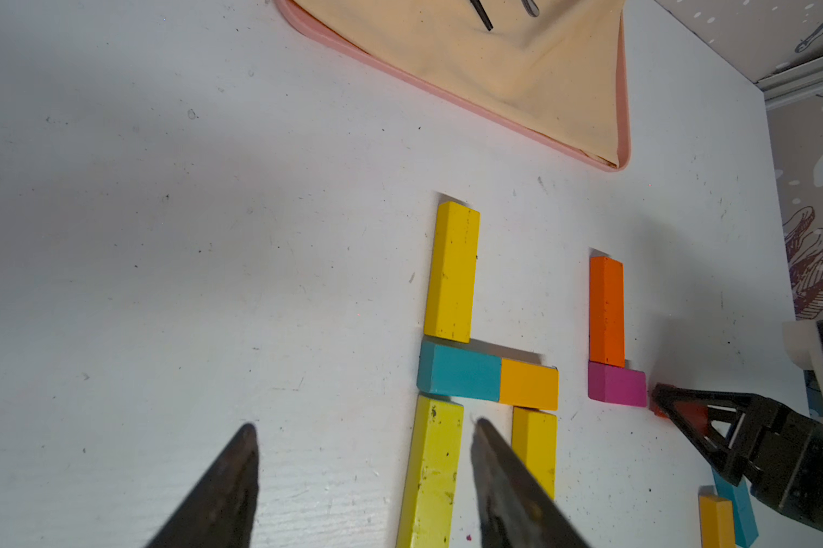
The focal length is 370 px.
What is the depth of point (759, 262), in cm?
51.3
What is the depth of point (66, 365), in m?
0.167
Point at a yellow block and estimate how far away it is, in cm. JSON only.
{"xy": [427, 506], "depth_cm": 21.9}
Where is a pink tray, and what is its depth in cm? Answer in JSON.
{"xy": [300, 20], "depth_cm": 23.7}
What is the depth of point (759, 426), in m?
0.266
